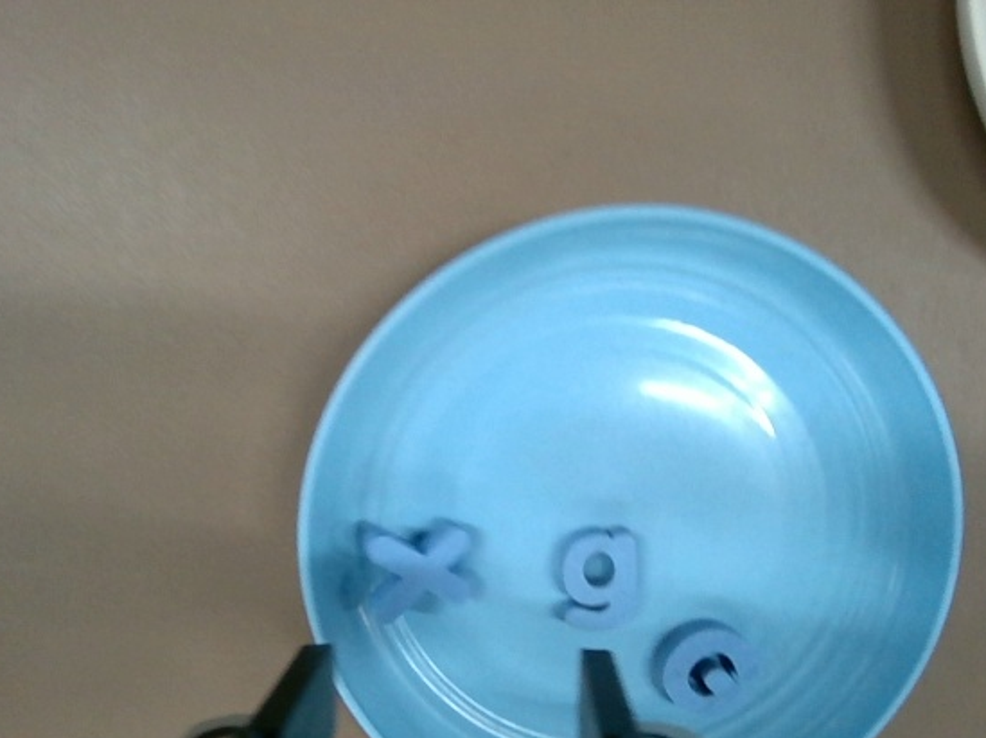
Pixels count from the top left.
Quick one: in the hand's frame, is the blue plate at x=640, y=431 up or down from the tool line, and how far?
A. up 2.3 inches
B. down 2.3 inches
A. up 2.3 inches
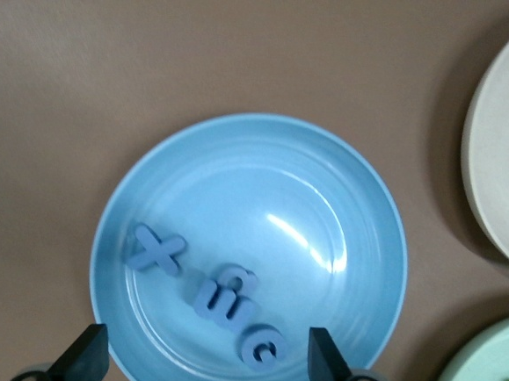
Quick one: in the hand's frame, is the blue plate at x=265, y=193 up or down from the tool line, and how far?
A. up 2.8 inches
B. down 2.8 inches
A. up 2.8 inches
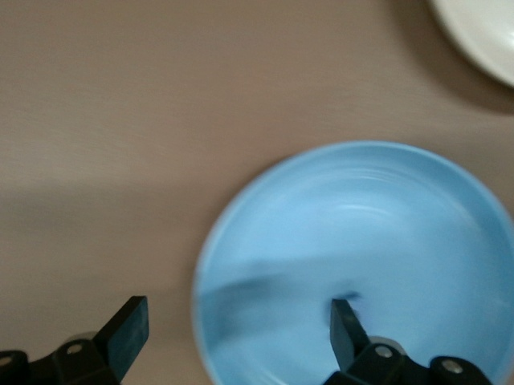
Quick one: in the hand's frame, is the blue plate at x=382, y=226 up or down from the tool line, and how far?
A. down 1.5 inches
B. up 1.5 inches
B. up 1.5 inches
